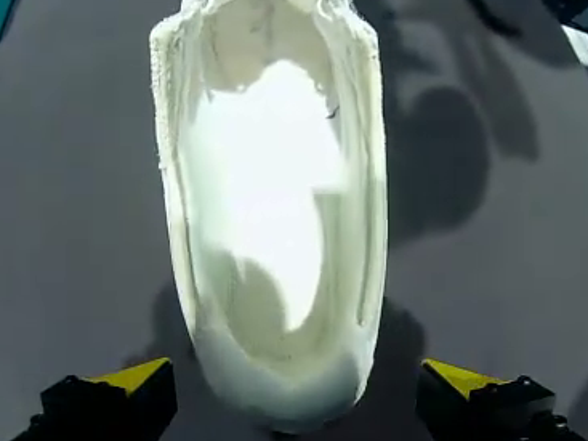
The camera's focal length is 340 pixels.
[request] how far away is pixel column 119, row 252 from the camera in this shot
(A) 190 millimeters (B) 267 millimeters (C) 528 millimeters (D) 375 millimeters
[reply] (A) 190 millimeters
[request] What's the depth to pixel column 151, row 255?
(A) 56 millimeters (B) 31 millimeters (C) 191 millimeters (D) 104 millimeters
[reply] (C) 191 millimeters
[request] please estimate depth for pixel column 66, row 116
(A) 383 millimeters (B) 105 millimeters (C) 200 millimeters
[reply] (C) 200 millimeters
